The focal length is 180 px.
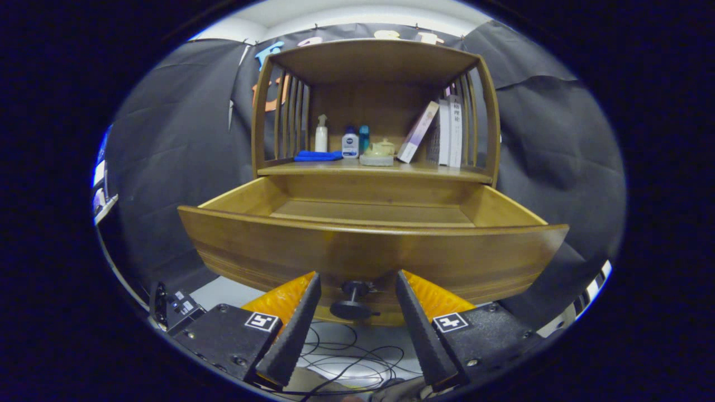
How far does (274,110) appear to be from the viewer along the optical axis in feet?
2.76

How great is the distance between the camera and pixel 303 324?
2.98 inches

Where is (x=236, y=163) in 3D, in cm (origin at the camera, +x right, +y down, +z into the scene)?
(-90.4, -32.7, 101.9)

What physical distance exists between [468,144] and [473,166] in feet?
0.28

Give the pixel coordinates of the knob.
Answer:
[353,301]

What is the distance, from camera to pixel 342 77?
1.637ft

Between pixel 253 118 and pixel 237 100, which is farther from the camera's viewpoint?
pixel 237 100

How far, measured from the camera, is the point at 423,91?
0.54m

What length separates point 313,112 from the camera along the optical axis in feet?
2.03

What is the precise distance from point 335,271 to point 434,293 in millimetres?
85

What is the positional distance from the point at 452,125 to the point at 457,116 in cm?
4.3

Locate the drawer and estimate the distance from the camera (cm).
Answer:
(369,245), 13.1 cm

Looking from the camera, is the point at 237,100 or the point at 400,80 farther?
the point at 237,100

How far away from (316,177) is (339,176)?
0.213 ft

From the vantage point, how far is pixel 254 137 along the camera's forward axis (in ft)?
1.10

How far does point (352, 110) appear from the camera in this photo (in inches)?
23.81

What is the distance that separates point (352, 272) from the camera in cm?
14.3

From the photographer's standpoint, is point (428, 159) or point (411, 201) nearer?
point (411, 201)

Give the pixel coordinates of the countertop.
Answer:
(380, 169)

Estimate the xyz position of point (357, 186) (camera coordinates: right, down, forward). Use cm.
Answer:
(-1.3, -5.2, 46.5)
